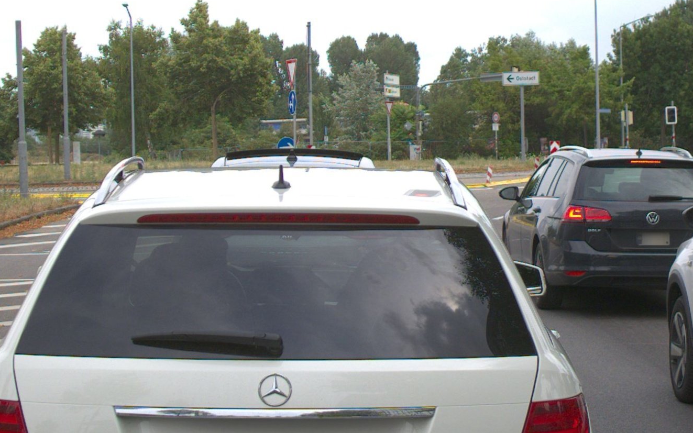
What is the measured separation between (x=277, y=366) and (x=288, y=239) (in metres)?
0.38

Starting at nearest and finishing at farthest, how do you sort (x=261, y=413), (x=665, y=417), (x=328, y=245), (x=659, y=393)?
(x=261, y=413), (x=328, y=245), (x=665, y=417), (x=659, y=393)

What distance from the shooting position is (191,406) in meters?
4.28

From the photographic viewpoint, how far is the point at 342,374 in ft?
14.1

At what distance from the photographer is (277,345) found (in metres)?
4.38

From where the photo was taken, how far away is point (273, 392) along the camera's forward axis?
170 inches

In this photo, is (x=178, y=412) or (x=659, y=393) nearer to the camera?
(x=178, y=412)

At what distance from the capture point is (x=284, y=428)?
4241mm

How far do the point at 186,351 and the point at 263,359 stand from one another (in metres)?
0.24

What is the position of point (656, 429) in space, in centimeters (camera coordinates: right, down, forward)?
(167, 114, 967)

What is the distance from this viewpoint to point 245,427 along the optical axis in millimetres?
4280

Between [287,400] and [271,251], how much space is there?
391mm

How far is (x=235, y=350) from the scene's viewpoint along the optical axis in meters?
4.38

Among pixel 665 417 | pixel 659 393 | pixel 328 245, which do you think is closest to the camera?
pixel 328 245

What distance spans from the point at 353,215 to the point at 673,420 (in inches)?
221

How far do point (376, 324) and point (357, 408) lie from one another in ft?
2.41

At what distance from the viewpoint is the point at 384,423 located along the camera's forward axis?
4308mm

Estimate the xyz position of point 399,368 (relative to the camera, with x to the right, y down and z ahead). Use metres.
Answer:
(0.13, 0.36, 4.33)

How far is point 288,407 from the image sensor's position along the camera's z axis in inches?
169

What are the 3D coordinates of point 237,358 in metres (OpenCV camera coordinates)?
(-0.26, 0.34, 4.34)

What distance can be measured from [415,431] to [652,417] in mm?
6035

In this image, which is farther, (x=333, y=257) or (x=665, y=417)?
(x=665, y=417)
